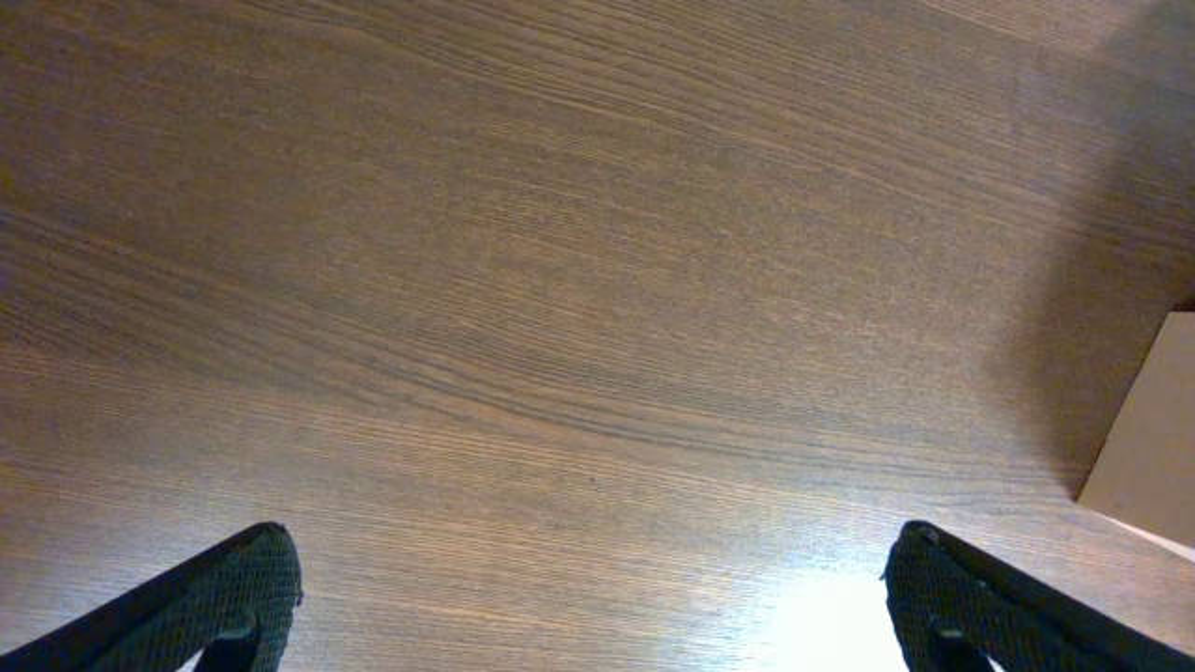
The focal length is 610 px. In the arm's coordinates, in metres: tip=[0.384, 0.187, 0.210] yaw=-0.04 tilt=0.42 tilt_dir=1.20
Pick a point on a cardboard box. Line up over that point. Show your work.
Cardboard box: at (1139, 491)
Where the gripper would land: (536, 378)
Gap right in the image ≈ 0.354 m
Gap up in the image ≈ -0.070 m
Image right, in the arm's axes = (cos(yaw), sin(yaw)) = (cos(-0.04), sin(-0.04)) = (0.999, -0.040)
Image up, in the arm's axes = (-sin(yaw), cos(yaw)) = (0.040, 0.999)
Move = gap right × image right + gap up × image up = 0.354 × (0.999, -0.040) + (-0.070) × (0.040, 0.999) = (0.351, -0.084) m
New position = tip + move = (0.384, 0.187) + (0.351, -0.084) = (0.735, 0.103) m
Distance to move = √(0.351² + (-0.084)²) = 0.361 m
Lined up already (within 0.02 m)? 0.361 ≥ 0.02, so no
